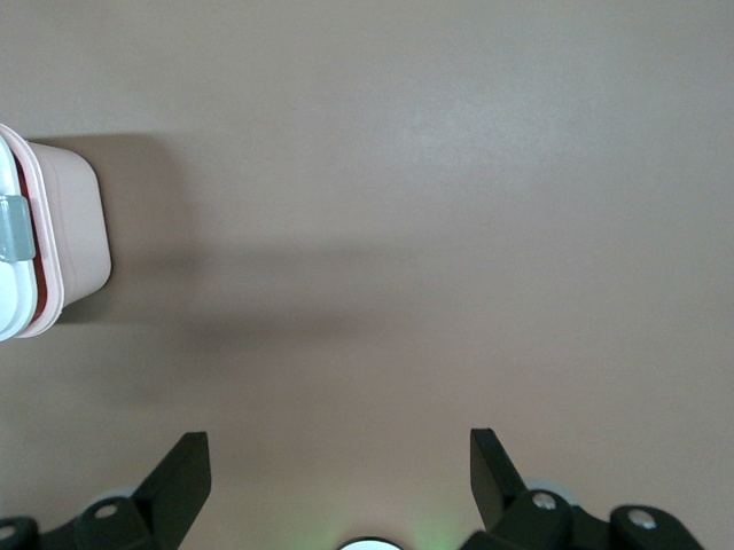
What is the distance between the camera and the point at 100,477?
0.698 m

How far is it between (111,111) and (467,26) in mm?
464

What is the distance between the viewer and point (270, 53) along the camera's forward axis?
1.793ft

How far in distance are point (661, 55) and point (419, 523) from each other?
708 mm

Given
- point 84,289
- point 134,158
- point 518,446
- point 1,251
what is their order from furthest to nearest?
point 518,446, point 134,158, point 84,289, point 1,251

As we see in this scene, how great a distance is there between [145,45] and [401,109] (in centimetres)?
33.5

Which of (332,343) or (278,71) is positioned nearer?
(278,71)

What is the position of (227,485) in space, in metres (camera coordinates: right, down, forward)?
(-0.220, 0.324, 0.683)

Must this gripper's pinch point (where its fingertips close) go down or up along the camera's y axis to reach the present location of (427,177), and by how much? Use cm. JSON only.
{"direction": "up", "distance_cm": 18.7}

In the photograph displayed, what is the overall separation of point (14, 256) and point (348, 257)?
1.190ft

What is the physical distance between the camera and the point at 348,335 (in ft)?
2.026

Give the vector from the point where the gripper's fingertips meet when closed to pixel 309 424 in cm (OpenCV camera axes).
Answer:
(-7.8, 15.8, 48.7)

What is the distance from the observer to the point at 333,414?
25.39 inches

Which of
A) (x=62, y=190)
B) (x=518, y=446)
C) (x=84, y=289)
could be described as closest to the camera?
(x=62, y=190)

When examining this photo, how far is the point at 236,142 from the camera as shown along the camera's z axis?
0.573m

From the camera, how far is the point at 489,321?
1.966 ft

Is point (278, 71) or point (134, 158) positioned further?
point (134, 158)

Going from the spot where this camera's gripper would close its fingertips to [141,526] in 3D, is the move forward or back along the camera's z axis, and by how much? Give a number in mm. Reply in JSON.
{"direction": "back", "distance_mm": 64}

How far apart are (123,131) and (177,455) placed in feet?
1.864

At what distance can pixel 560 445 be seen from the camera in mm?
630

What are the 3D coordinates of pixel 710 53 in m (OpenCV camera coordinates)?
(0.396, -0.260, 0.512)

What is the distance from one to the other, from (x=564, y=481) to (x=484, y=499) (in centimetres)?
61.8

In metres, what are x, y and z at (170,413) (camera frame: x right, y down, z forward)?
(-0.300, 0.205, 0.664)

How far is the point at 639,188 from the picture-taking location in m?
0.550

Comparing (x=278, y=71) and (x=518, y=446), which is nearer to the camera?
(x=278, y=71)

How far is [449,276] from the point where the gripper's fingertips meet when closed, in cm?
44.6

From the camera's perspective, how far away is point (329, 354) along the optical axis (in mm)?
626
